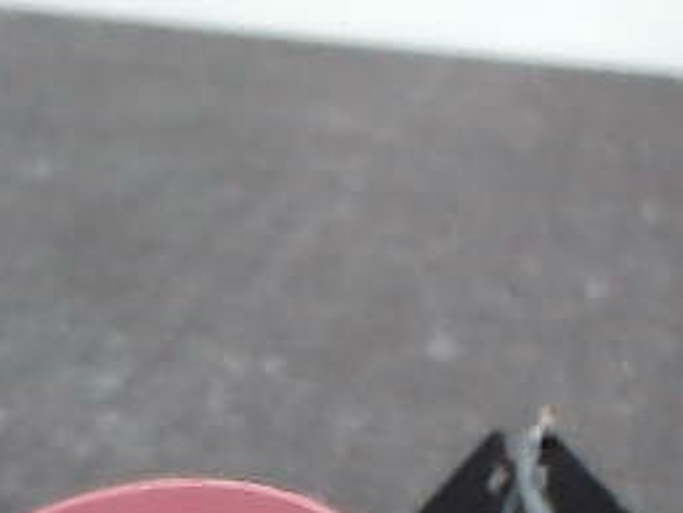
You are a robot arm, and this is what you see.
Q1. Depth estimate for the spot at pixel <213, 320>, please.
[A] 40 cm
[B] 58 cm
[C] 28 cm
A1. B

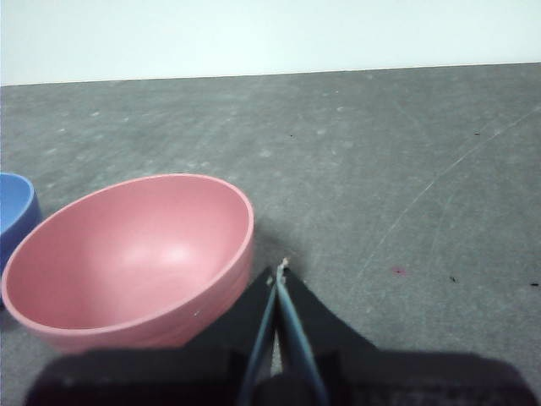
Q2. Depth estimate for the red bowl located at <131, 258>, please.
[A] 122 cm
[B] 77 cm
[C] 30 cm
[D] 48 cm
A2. C

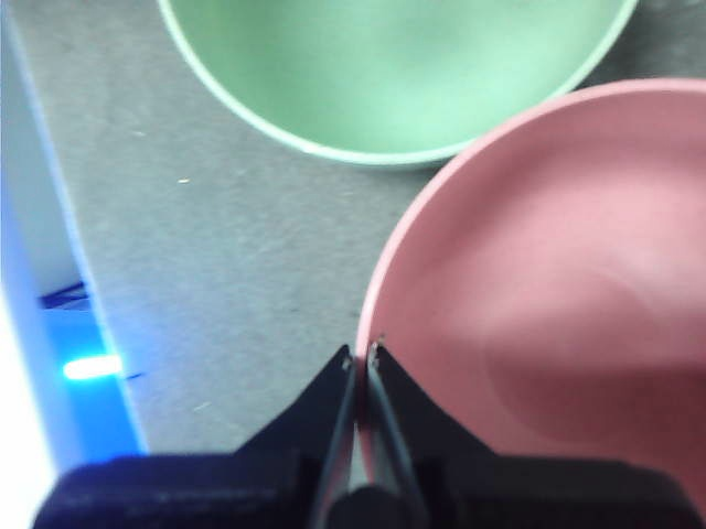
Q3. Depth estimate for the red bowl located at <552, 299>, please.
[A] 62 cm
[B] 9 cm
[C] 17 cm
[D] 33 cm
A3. C

